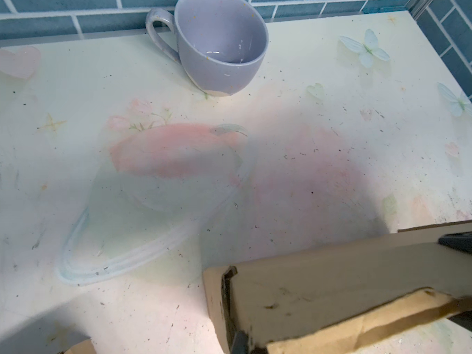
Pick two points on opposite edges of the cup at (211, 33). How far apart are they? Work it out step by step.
Physical span ≈ 12.2 cm
Opposite edges: (181, 64), (245, 0)
Span in the image = sqrt((245 - 181)^2 + (64 - 0)^2) = 91 px
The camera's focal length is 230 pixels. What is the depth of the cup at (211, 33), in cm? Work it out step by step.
Distance = focal length * physical span / span in the image = 230 * 12.2 / 91 = 30.8 cm
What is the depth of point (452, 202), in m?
0.418
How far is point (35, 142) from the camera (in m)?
0.270
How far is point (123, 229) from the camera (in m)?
0.266
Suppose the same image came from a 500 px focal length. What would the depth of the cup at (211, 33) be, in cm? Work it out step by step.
Distance = focal length * physical span / span in the image = 500 * 12.2 / 91 = 67.0 cm
